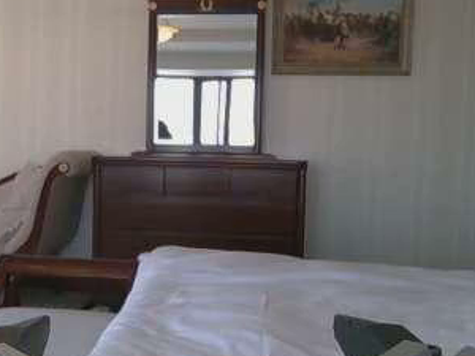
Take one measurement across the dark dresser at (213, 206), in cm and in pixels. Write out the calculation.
True size ≈ 113.0 cm
Endpoints: (94, 206), (304, 206)
Size in the image = 304 - 94 = 210 px
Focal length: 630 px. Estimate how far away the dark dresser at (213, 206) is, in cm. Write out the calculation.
Distance from the camera = focal length × true size / size in the image = 630 × 113.0 / 210 = 339.0 cm
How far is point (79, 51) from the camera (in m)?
3.859
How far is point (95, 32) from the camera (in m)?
3.839
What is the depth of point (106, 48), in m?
3.836
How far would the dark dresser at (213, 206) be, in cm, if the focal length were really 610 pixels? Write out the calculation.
Distance from the camera = focal length × true size / size in the image = 610 × 113.0 / 210 = 328.2 cm
